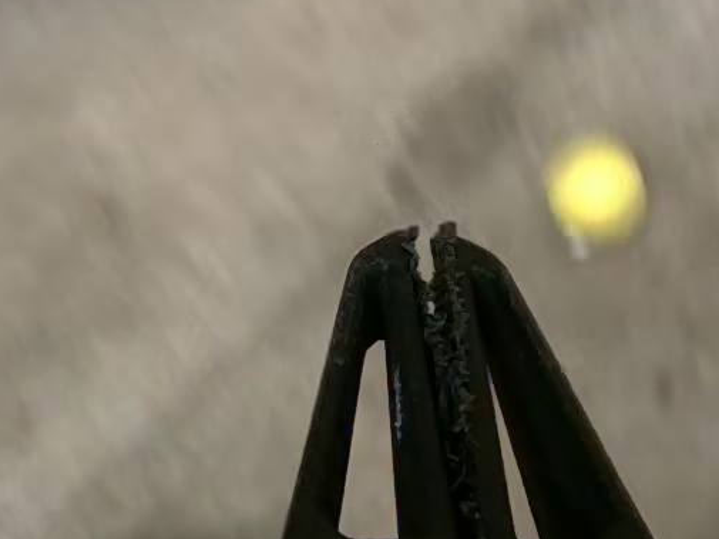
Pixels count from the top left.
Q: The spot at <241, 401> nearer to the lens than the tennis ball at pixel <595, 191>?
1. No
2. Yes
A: 1
